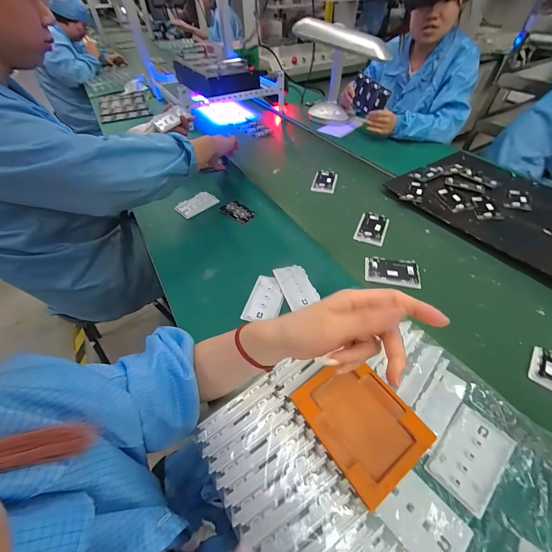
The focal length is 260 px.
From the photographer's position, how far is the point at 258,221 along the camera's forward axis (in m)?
0.640

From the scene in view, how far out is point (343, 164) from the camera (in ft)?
2.647

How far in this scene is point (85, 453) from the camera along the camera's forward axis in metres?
0.195

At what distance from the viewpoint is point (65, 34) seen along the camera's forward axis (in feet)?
3.258

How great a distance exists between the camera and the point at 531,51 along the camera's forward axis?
145.8 centimetres

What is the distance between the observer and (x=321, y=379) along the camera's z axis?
335 millimetres

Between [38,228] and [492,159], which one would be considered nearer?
[38,228]

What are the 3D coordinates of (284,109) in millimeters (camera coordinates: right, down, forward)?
(38, -716, 1108)

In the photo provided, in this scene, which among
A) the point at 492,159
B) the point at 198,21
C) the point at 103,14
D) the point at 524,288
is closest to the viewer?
the point at 524,288

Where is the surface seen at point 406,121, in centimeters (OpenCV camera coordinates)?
(42.4, -50.2, 84.0)

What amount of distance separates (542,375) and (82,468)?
0.562 metres

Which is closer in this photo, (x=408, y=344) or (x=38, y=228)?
(x=408, y=344)

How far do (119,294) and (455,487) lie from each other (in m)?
0.749

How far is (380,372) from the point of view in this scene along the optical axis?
35.3 cm

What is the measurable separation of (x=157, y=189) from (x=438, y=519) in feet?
2.141

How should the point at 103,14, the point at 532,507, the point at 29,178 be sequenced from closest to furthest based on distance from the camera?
the point at 532,507
the point at 29,178
the point at 103,14

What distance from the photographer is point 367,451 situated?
0.287 metres

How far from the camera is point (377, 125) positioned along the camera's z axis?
0.853 m

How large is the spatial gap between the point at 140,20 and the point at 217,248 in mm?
1905

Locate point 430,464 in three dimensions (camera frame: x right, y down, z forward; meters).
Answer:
(0.192, 0.235, 0.322)

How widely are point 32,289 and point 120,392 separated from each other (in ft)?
1.687

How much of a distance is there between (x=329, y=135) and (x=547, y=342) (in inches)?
33.81

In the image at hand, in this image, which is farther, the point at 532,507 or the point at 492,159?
the point at 492,159
